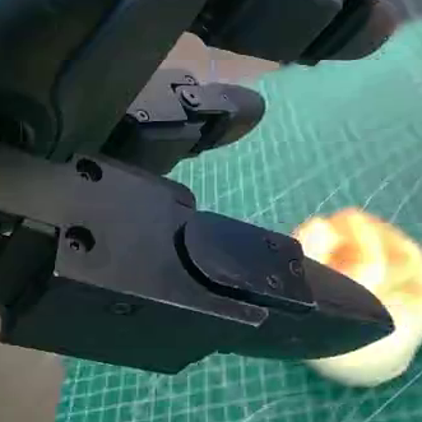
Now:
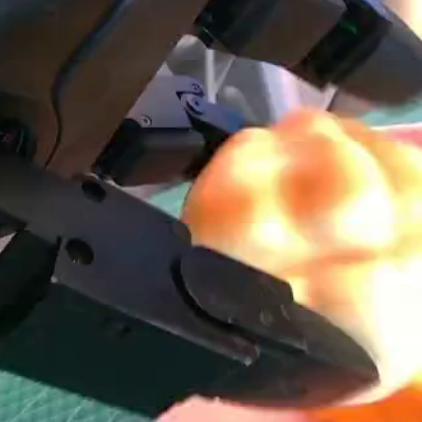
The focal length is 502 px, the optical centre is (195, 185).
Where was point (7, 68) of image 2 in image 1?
on the gripper
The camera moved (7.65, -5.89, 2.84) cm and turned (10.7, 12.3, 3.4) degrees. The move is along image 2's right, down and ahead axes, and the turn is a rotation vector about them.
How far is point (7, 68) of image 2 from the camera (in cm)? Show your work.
Same point in image 1: it moves with the camera, so can't triangulate
Depth by eye ≈ 6.0 cm
